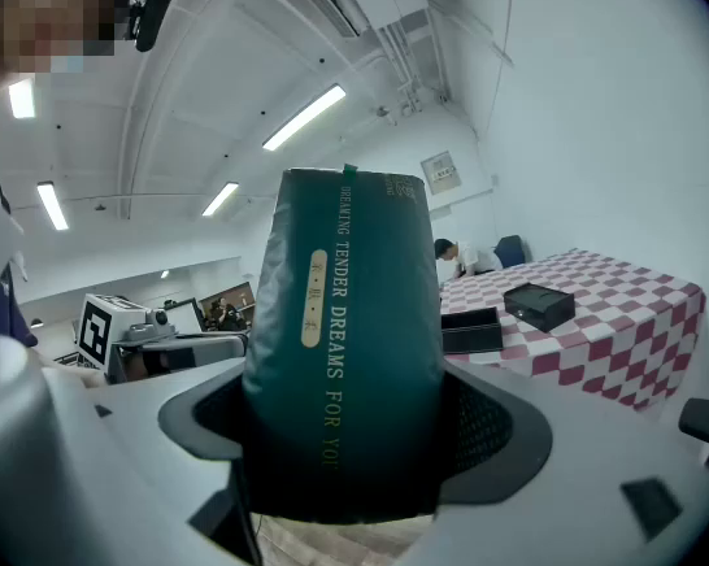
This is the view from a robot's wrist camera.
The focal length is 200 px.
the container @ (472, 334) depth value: 1.8 ft
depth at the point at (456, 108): 6.9 ft
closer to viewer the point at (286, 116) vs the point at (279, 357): the point at (279, 357)
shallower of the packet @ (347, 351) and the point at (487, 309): the packet @ (347, 351)
